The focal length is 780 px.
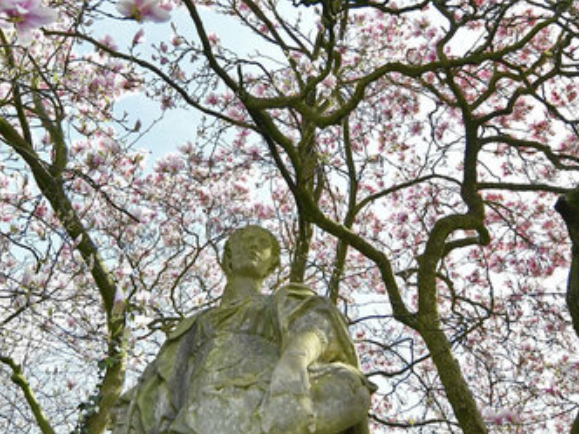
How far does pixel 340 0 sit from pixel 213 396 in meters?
3.27

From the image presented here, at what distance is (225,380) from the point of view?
2.58m

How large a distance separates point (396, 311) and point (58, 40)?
9.03 ft

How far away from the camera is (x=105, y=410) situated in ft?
17.4

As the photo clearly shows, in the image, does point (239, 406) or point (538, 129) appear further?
point (538, 129)

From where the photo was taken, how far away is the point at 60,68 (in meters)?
4.81

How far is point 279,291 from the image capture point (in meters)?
2.85

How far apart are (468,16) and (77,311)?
3114 millimetres

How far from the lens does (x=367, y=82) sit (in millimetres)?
4623

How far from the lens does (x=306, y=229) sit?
6.01 metres

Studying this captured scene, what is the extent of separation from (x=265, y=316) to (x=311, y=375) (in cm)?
43

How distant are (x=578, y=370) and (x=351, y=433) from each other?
5.31 m

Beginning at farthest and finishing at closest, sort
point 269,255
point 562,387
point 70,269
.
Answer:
point 562,387 > point 70,269 > point 269,255

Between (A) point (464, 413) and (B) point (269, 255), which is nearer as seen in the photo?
(B) point (269, 255)

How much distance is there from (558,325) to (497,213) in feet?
4.40

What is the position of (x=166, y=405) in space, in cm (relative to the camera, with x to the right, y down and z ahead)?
(-44, 67, 280)

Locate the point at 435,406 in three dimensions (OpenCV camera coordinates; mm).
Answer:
(1094, 1433, 6012)

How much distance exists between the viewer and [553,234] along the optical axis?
720cm

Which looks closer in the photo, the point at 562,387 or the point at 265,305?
the point at 265,305

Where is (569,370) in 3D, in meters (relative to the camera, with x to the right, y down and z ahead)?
(2.57, 1.41, 7.38)

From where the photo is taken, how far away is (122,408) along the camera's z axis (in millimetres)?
2907

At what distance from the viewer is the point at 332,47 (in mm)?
5228

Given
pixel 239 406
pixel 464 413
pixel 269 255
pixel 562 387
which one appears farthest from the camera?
pixel 562 387
